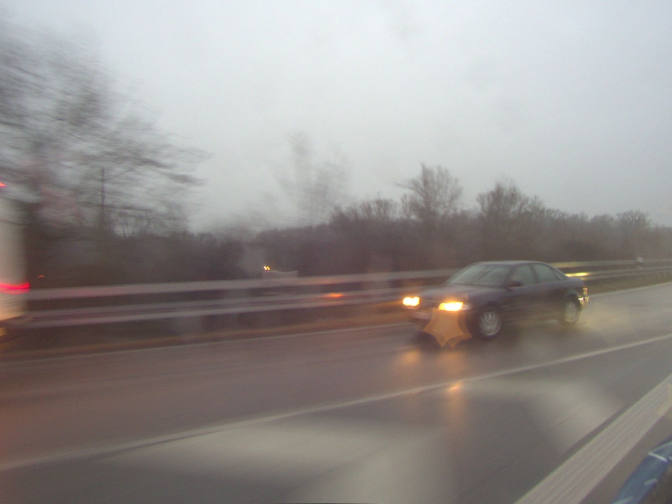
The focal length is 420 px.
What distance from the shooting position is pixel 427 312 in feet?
26.2

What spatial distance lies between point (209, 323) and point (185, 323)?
77 centimetres

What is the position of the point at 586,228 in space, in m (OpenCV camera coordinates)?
(33.23, -3.03, 56.22)

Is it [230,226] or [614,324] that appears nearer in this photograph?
[614,324]

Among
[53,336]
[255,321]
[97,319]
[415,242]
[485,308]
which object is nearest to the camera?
[485,308]

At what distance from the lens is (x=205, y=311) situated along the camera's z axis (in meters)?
9.15

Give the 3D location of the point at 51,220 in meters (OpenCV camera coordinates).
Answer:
(-10.92, -1.17, 15.75)

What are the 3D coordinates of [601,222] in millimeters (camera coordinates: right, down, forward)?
(41403, -4415, 65985)

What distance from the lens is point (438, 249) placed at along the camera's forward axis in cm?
1749

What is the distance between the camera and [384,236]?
53.5ft

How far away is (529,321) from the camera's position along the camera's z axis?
8088 mm

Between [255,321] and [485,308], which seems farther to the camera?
[255,321]

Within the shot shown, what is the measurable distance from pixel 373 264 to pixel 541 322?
24.7ft

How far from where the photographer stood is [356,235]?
681 inches

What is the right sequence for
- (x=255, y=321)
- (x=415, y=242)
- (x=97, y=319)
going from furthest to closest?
1. (x=415, y=242)
2. (x=255, y=321)
3. (x=97, y=319)

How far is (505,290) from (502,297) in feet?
0.46

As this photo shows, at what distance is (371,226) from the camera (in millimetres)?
17245

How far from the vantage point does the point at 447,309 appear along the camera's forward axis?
7736 mm

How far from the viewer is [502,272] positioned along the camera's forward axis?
9552 mm

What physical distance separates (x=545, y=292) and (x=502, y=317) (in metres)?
1.32

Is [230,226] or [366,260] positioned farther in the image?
[366,260]

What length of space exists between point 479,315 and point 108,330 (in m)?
10.1

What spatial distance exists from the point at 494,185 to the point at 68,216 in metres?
23.1
